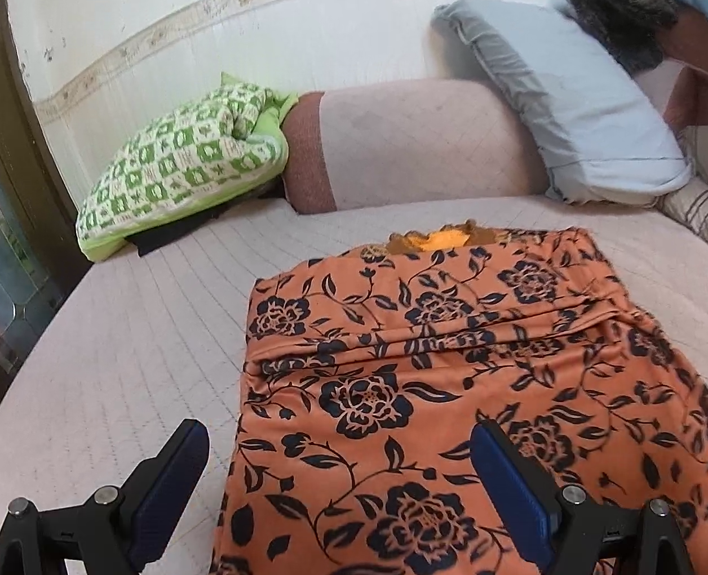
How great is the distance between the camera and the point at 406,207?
1.991 ft

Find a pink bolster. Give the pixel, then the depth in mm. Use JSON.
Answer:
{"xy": [395, 143], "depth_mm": 607}

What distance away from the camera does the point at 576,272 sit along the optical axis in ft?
1.194

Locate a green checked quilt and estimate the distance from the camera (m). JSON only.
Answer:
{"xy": [181, 165], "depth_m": 0.520}

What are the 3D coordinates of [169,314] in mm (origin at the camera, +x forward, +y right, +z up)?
(454, -269, -34)

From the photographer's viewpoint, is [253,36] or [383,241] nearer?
[383,241]

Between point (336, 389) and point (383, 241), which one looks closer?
point (336, 389)

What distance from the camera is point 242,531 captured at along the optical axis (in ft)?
0.632

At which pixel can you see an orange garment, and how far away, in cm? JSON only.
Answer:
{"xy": [451, 391], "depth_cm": 27.7}

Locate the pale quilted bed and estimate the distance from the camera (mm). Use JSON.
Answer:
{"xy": [124, 334], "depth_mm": 437}

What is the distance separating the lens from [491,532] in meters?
0.175

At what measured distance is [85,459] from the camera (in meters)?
0.262

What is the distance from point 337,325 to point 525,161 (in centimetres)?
51.1

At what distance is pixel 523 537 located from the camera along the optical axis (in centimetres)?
6.2

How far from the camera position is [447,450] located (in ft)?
0.781

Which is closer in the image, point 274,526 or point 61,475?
point 274,526

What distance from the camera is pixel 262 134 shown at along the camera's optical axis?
1.956 ft

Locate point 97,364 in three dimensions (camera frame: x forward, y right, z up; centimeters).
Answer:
(39.2, -37.2, -10.1)

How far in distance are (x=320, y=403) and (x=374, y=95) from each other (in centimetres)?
61.3

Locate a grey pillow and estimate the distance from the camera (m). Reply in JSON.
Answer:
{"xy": [564, 109], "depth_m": 0.447}

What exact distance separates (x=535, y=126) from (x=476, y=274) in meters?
0.351

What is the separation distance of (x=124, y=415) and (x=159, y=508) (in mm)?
334
